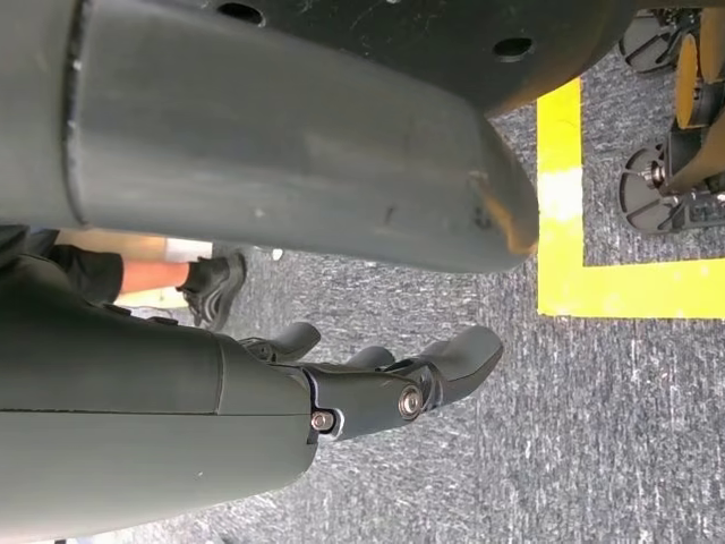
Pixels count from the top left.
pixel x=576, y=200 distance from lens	74.8 centimeters
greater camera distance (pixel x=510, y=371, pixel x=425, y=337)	pixel x=425, y=337
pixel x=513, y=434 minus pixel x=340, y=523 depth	-33.7 centimeters
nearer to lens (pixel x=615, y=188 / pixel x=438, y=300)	pixel x=615, y=188
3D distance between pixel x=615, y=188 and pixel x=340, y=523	94.2 centimeters
